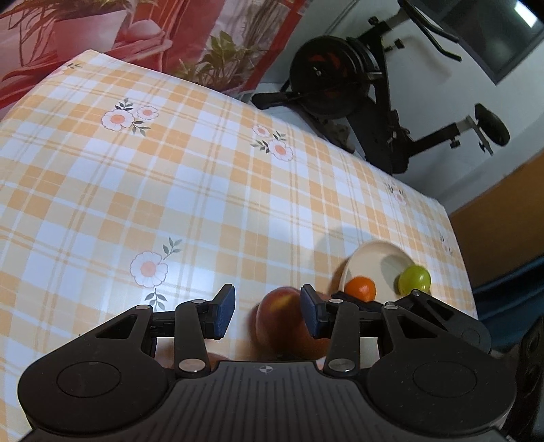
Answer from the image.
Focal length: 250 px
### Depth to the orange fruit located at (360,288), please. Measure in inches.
9.3 inches

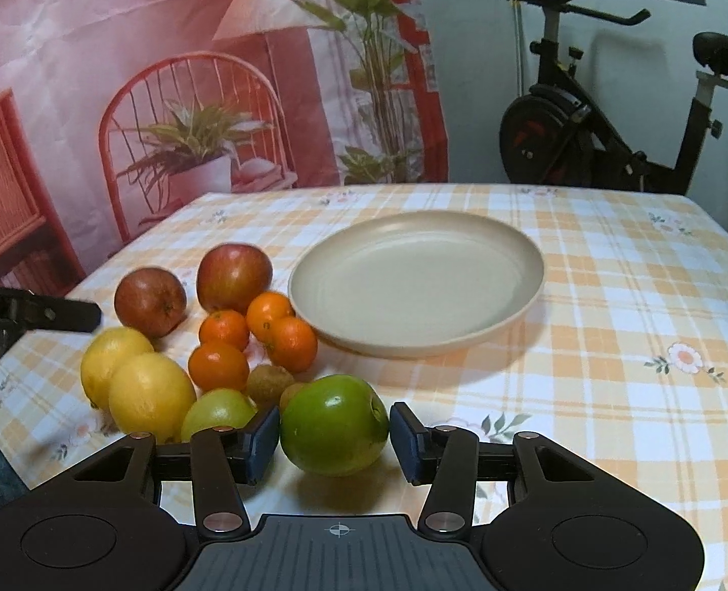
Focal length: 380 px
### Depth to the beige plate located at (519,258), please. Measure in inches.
11.2 inches

